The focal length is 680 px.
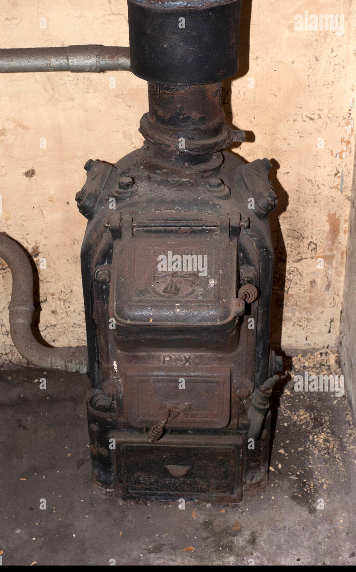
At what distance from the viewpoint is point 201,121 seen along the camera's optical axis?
241 cm

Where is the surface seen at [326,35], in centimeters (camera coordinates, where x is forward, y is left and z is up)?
(282, -62, 104)

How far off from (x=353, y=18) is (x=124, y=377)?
1741 mm

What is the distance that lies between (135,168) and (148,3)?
1.96 ft

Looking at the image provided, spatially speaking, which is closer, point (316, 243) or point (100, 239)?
point (100, 239)

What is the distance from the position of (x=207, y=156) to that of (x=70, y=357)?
3.57ft

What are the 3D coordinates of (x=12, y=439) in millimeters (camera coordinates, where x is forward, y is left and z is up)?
(3146, 768, -714)

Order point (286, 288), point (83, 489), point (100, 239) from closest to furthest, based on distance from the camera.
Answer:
point (100, 239) < point (83, 489) < point (286, 288)

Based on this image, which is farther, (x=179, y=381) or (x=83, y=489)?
(x=83, y=489)

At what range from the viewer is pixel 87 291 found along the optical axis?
2520 millimetres

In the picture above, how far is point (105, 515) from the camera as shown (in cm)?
279

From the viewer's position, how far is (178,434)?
8.70 ft

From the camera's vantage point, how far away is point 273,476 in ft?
9.69

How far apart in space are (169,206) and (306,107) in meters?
0.96

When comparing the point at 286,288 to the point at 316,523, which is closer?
the point at 316,523

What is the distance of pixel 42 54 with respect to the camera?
8.83ft

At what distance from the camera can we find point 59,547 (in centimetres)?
267

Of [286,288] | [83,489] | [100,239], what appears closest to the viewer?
[100,239]

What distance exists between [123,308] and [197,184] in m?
0.58

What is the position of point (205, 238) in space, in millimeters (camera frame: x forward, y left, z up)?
(2337, -94, 165)

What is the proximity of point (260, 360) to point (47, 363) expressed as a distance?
0.98m

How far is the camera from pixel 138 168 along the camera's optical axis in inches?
100

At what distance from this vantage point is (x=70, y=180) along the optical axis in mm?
3122
